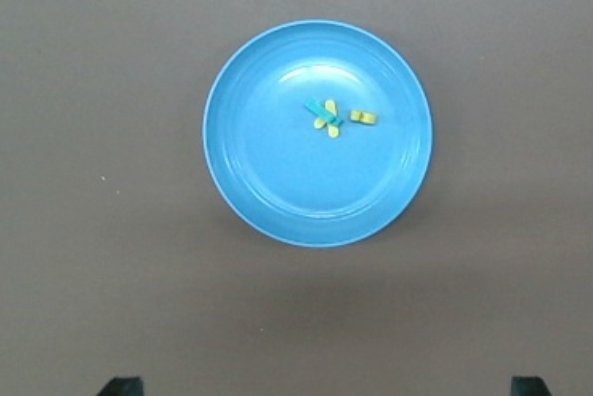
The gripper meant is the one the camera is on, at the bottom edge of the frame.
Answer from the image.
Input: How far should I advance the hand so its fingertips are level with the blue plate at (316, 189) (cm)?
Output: 39.6cm along the approach axis.
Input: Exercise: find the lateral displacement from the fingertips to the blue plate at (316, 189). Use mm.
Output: Around 37mm left.
